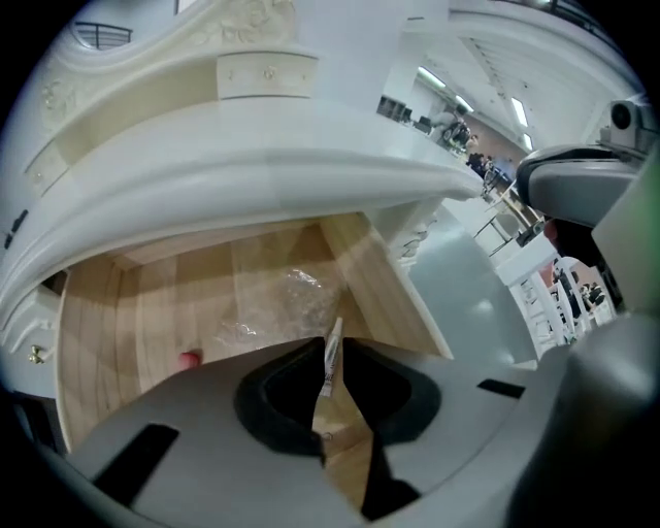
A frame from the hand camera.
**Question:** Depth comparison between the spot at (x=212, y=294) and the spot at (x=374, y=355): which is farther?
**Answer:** The spot at (x=212, y=294).

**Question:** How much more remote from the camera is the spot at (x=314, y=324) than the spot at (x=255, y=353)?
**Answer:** 8.1 centimeters.

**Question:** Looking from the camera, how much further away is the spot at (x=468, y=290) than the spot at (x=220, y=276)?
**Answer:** 9.3 centimeters.

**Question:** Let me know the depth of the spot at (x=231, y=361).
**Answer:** 6.3 centimeters.

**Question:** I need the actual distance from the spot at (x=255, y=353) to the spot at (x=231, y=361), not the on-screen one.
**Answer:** 1.3 centimeters.

